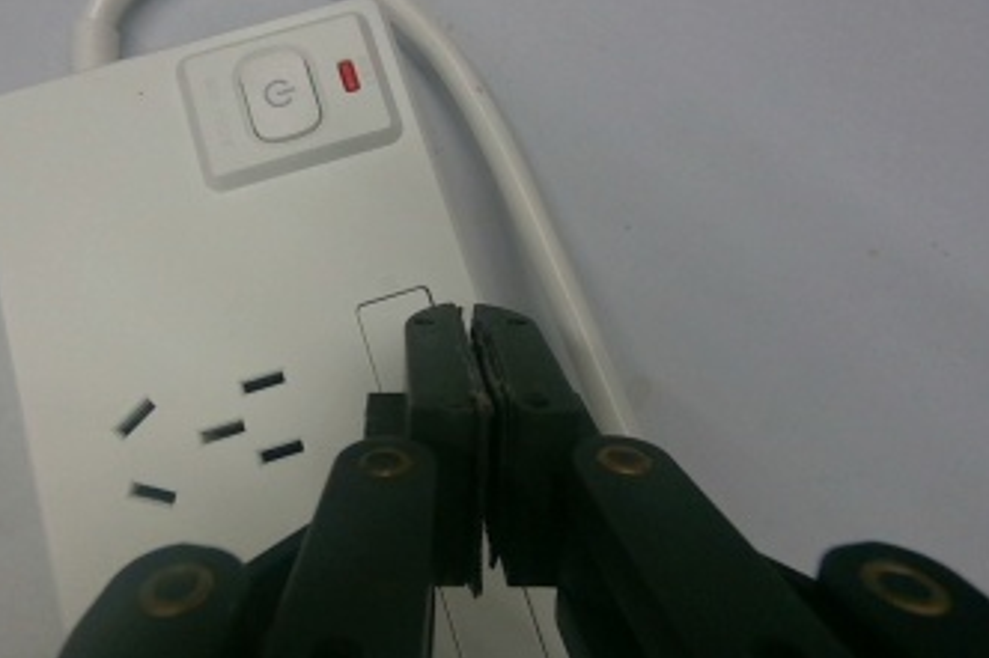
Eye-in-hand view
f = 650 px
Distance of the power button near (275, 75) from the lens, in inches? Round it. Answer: 5 inches.
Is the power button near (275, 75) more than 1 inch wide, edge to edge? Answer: No.
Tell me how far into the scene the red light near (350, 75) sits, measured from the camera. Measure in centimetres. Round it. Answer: 12 centimetres.
